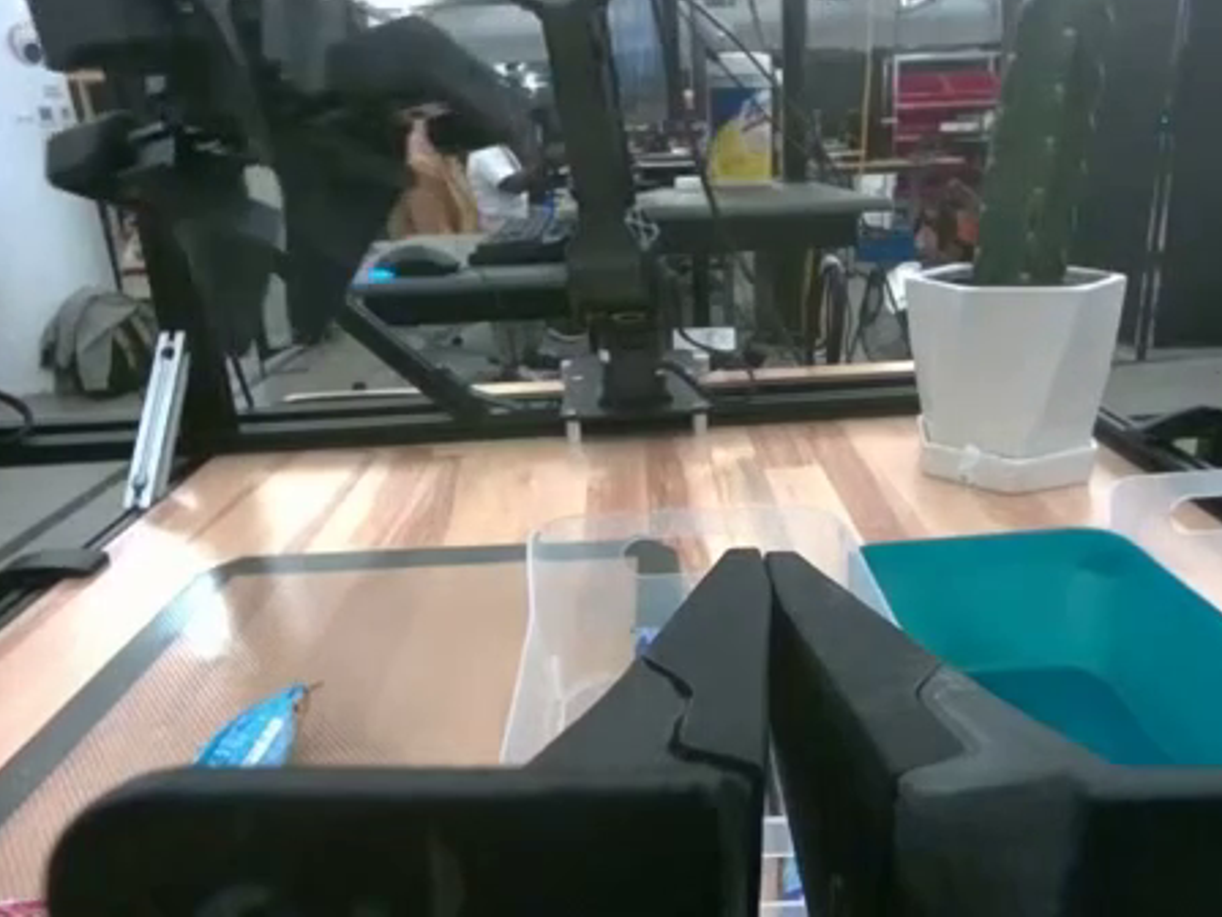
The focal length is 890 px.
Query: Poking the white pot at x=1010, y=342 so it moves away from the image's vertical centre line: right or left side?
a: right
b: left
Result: b
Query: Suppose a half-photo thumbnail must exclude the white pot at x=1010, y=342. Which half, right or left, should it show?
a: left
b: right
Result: a
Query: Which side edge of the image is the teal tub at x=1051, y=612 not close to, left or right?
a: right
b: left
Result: b
